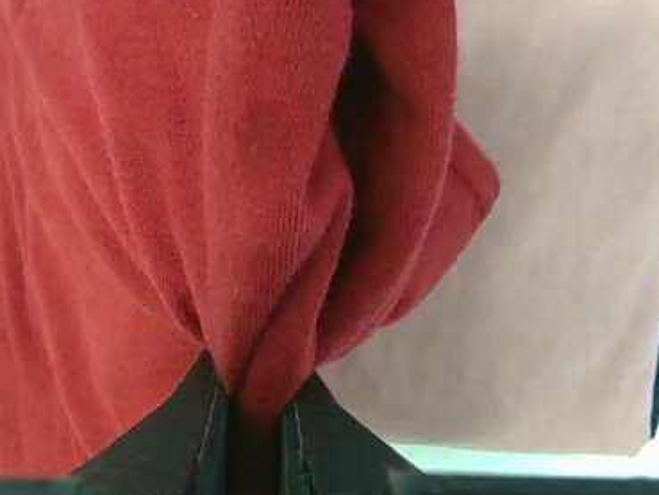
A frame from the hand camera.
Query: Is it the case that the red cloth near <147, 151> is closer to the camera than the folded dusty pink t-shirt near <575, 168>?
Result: yes
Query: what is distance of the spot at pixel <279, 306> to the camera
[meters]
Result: 0.107 meters
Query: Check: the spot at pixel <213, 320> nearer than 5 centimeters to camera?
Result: no
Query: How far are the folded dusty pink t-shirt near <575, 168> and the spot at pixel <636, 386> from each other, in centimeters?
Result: 9.3 centimeters
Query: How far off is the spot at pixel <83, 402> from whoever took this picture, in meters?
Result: 0.193 meters
